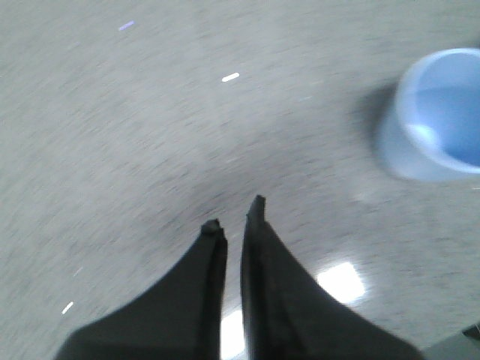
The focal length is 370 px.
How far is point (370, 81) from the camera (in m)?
0.338
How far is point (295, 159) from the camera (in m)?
0.327
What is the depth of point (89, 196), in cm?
33.6
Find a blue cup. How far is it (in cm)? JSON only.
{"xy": [439, 117], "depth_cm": 29.1}
